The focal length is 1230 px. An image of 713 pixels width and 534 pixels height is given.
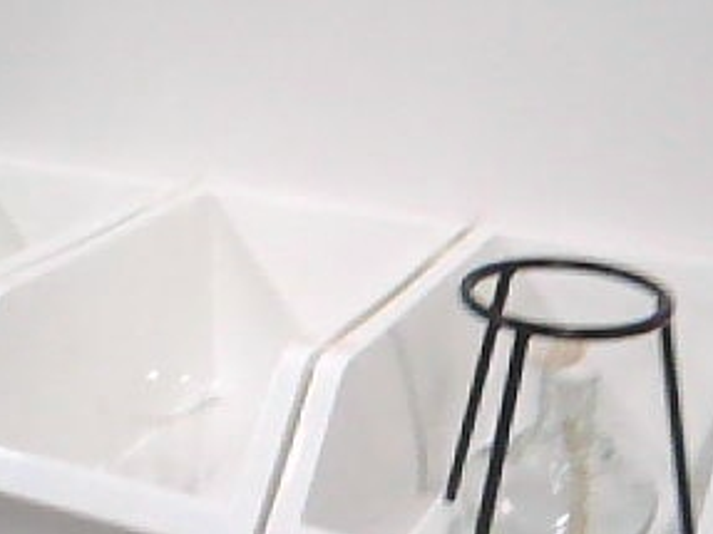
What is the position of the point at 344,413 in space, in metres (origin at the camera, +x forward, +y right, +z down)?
(0.455, -0.005, 0.055)

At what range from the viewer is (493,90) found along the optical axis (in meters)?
0.593

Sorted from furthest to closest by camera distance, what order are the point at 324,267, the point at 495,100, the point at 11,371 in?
the point at 324,267 → the point at 495,100 → the point at 11,371

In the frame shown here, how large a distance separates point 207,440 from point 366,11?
0.225 meters

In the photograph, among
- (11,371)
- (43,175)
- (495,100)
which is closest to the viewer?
(11,371)

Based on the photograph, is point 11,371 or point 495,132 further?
point 495,132

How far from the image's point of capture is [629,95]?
0.569 m

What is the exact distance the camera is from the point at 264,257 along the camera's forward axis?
0.654 meters

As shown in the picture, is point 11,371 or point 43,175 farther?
point 43,175

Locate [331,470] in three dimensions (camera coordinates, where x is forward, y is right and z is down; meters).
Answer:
(0.450, -0.009, 0.076)

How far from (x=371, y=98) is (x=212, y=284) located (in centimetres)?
13.1

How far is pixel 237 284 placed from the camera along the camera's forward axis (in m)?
0.659

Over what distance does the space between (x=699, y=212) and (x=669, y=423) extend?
119mm

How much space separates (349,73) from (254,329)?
14.6 centimetres

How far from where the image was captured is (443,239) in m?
0.594

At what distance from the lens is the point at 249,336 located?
66.4cm

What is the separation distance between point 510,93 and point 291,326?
6.68 inches

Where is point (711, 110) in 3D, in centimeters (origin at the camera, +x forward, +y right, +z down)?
(55.6, 15.6, -6.8)

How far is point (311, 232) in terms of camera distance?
64.0 cm

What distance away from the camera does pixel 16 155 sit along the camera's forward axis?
718mm

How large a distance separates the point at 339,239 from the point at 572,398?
7.55 inches

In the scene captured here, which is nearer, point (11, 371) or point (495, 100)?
point (11, 371)

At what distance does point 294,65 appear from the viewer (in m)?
0.630
